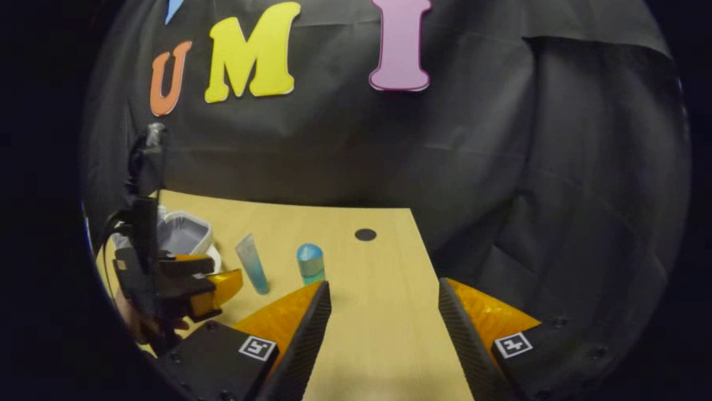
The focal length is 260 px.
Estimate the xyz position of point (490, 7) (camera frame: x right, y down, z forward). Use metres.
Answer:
(0.404, -0.672, 0.472)

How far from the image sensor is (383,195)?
76.8 centimetres

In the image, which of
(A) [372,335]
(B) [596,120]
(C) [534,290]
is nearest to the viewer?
(A) [372,335]

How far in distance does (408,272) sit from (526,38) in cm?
89.0

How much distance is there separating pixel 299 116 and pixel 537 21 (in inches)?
34.00

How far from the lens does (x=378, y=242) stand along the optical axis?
613mm

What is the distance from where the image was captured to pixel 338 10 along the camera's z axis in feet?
1.634

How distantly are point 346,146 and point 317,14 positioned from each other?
451mm

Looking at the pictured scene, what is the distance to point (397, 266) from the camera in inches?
20.69

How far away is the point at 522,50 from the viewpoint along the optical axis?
542 mm

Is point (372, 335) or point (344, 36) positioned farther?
point (344, 36)

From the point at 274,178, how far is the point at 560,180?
913 millimetres

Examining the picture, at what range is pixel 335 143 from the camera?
0.680 metres

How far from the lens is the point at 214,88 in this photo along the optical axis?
0.644 meters

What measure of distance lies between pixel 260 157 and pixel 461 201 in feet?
2.163

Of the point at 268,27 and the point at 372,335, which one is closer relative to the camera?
the point at 372,335

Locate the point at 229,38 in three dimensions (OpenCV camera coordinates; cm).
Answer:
(-43.1, -54.9, 56.5)

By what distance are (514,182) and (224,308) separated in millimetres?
933

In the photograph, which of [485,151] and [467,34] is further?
[485,151]

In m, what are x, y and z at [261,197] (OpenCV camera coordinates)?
(-0.316, -0.005, 0.801)

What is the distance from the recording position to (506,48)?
54.3 centimetres

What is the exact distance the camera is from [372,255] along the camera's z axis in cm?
56.2

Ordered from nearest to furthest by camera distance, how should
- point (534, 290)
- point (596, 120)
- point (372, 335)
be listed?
point (372, 335) → point (596, 120) → point (534, 290)
